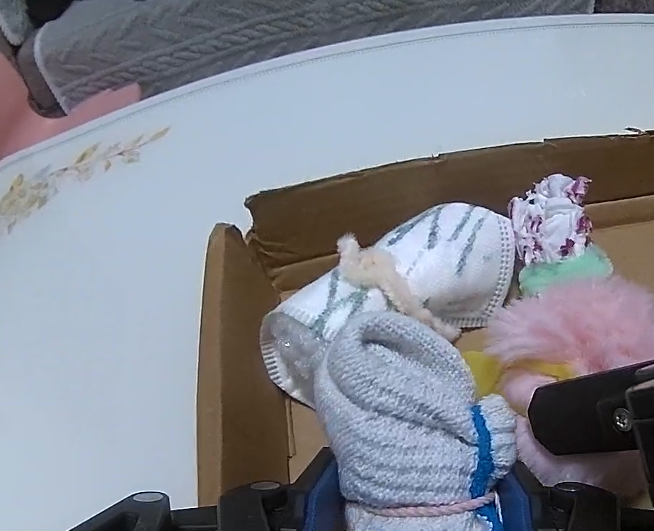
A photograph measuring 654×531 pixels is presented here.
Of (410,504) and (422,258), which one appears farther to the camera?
(422,258)

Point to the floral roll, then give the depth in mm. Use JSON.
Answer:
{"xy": [550, 220], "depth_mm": 174}

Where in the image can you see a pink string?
[425,509]

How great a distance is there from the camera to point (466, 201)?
0.648 ft

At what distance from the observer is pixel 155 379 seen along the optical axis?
21.9 centimetres

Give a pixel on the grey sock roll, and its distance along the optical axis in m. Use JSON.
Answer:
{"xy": [403, 429], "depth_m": 0.126}

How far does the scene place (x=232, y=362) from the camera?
16.5 centimetres

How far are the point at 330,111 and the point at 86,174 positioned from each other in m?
0.171

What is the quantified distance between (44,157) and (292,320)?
316 millimetres

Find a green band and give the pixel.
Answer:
(563, 272)

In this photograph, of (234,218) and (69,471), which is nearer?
(69,471)

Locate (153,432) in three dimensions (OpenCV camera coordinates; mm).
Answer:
(-72, 64, 203)

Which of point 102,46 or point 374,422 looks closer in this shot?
point 374,422

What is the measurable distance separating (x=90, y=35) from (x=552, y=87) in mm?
899

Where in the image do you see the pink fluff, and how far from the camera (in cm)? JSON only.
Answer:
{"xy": [575, 318], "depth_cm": 14.8}

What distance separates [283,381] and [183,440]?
1.99 inches

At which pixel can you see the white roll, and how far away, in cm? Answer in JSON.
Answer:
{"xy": [425, 275], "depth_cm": 17.2}

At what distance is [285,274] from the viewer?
21.9cm

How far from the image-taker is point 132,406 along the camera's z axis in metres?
0.213

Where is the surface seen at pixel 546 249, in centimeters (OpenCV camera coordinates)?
(7.4, -0.7, 17.3)

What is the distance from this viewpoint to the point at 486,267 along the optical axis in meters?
0.175

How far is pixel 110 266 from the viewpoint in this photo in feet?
0.897

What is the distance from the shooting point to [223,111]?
1.124 ft
